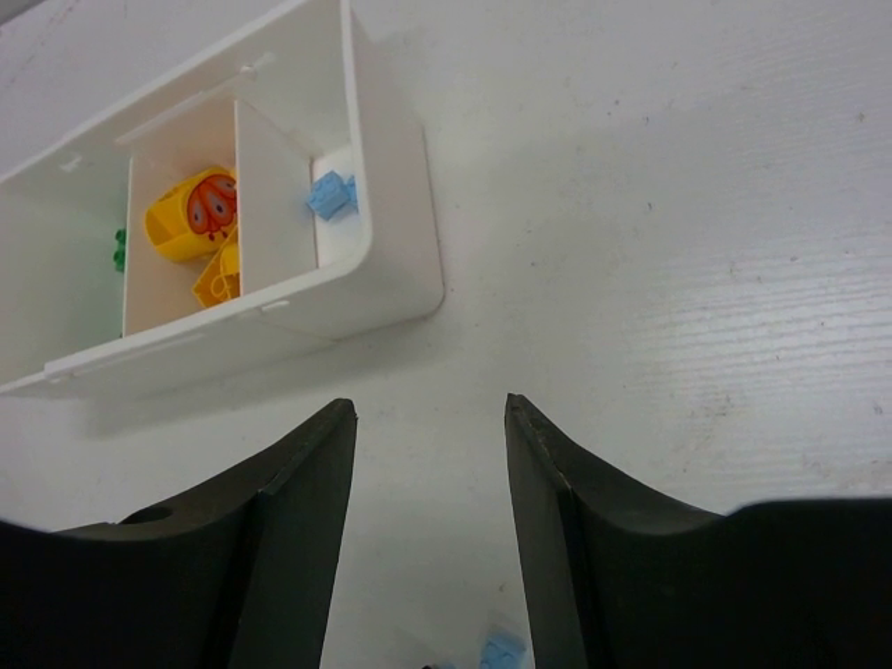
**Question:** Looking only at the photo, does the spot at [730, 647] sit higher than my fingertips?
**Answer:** no

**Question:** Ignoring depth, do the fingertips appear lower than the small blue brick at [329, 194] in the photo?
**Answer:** yes

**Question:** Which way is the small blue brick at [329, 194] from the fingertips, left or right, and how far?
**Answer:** 6 centimeters left

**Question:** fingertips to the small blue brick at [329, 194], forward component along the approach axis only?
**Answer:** roughly 18 centimeters

